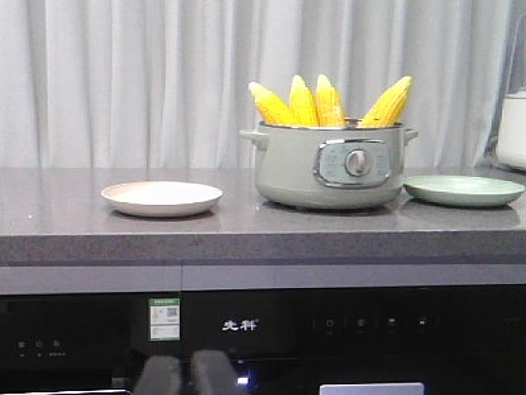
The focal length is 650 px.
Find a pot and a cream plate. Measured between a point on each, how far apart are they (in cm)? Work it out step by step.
Pot: at (311, 168), depth ≈ 99.9 cm
Cream plate: at (159, 205), depth ≈ 96.4 cm
Offset across the image ≈ 23.7 cm
Depth offset = 99.9 − 96.4 = 3.5 cm
Distance = √(offset across the image² + depth offset²) = √(23.7² + 3.5²) = 24.0 cm
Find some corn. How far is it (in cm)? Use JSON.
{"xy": [275, 112], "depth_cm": 108.5}
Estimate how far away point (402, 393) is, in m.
1.006
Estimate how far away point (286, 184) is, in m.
1.027
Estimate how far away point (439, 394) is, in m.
1.012
